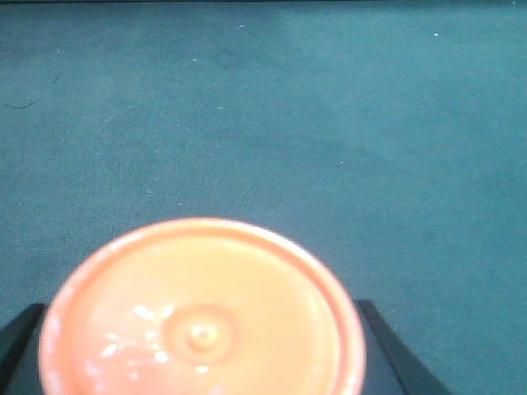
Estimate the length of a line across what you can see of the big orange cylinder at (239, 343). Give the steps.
True span ≈ 4.9 cm
Endpoints: (40, 343), (363, 343)
Span in the image = 363 - 40 = 323 px
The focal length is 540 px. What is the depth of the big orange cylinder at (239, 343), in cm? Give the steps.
Distance from the camera = focal length * true span / span in the image = 540 * 4.9 / 323 = 8.2 cm
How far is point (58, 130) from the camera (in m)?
0.653
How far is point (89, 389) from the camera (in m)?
0.077
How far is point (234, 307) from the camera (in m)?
0.088
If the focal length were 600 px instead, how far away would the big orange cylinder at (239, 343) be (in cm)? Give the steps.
Distance from the camera = focal length * true span / span in the image = 600 * 4.9 / 323 = 9.1 cm
